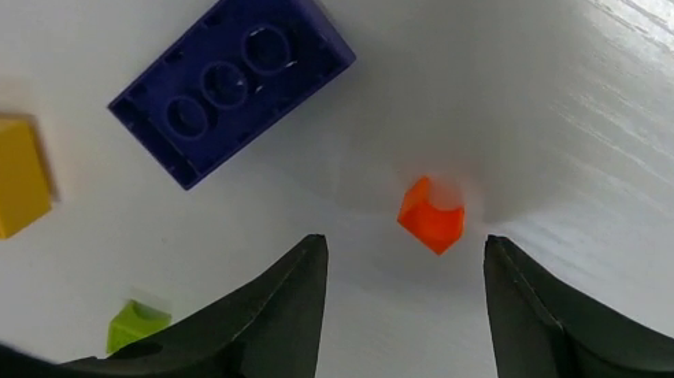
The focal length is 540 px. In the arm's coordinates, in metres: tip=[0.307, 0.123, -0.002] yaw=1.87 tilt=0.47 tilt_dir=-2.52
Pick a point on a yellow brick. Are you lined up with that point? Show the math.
Yellow brick: pixel (7, 182)
Spot straight below the gripper: (404, 244)
Offset right in the picture: about -0.118 m
Offset up in the picture: about 0.012 m
Picture right, in the arm's axes = (cos(yaw), sin(yaw)) = (cos(1.87), sin(1.87)) = (-0.295, 0.956)
Picture up, in the arm's axes = (-sin(yaw), cos(yaw)) = (-0.956, -0.295)
Move = offset right * picture right + offset up * picture up = -0.118 * (-0.295, 0.956) + 0.012 * (-0.956, -0.295) = (0.023, -0.116) m
Target = tip + move = (0.307, 0.123) + (0.023, -0.116) = (0.330, 0.007) m
Length of the move = sqrt(0.023^2 + (-0.116)^2) = 0.118 m
Lined up (within 0.02 m)? 0.118 >= 0.02, so no
